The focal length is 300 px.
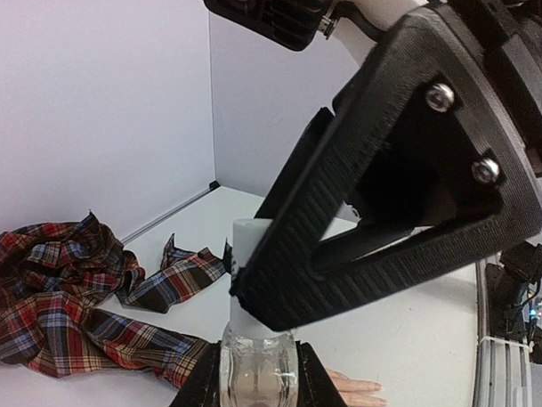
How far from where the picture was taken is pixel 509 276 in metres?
0.41

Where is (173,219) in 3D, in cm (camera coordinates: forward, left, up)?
(70.7, 23.6, -3.9)

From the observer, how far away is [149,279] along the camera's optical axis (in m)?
0.46

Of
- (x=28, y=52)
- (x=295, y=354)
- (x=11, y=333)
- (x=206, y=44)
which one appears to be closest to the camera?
(x=295, y=354)

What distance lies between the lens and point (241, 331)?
3.11 inches

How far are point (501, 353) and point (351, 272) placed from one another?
490 mm

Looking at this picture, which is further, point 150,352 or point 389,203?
point 150,352

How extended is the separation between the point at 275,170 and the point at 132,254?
42.3cm

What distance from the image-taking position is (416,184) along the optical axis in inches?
4.19

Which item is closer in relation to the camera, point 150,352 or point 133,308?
point 150,352

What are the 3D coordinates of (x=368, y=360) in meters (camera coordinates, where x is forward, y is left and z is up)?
(0.376, -0.138, -0.221)

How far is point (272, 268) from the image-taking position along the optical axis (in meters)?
0.06

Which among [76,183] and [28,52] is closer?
[28,52]

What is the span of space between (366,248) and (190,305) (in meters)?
0.43

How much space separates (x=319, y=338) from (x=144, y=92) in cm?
60.5

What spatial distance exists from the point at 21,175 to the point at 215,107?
1.812 feet

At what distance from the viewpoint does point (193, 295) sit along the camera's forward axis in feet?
1.61

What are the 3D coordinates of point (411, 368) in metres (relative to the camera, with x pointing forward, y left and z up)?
(0.356, -0.201, -0.233)

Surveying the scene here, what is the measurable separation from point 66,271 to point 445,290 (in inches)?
26.52

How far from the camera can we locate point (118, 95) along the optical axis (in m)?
0.55

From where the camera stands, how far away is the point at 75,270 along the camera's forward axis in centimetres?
42.5

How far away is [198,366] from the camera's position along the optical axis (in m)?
0.07

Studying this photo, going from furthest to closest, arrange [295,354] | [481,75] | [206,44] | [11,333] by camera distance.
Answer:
[206,44]
[11,333]
[295,354]
[481,75]
